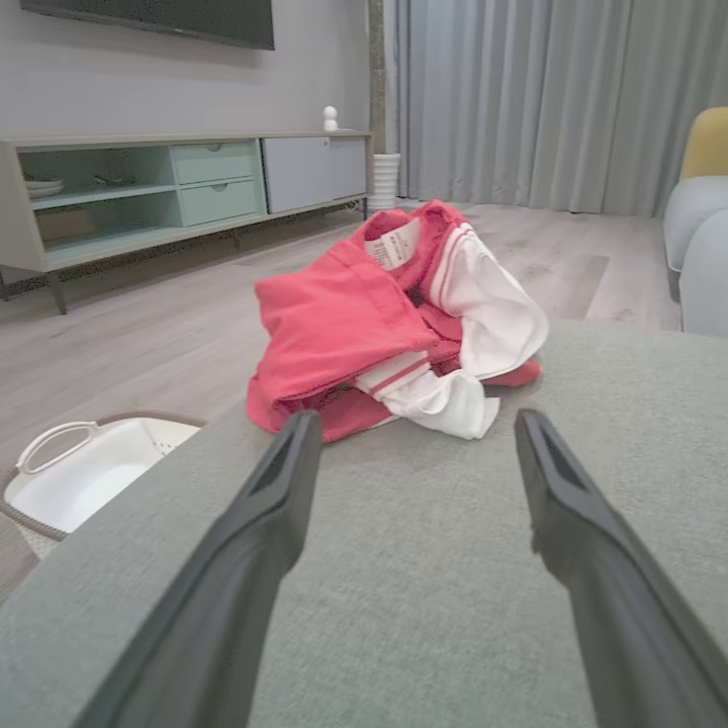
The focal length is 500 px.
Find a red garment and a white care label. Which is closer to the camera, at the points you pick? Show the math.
Red garment: at (346, 320), depth ≈ 31.8 cm
White care label: at (390, 249), depth ≈ 36.6 cm
Compare the depths: 31.8 < 36.6
Closer: red garment
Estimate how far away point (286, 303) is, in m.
0.346
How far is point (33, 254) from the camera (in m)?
1.433
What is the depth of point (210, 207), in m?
1.973
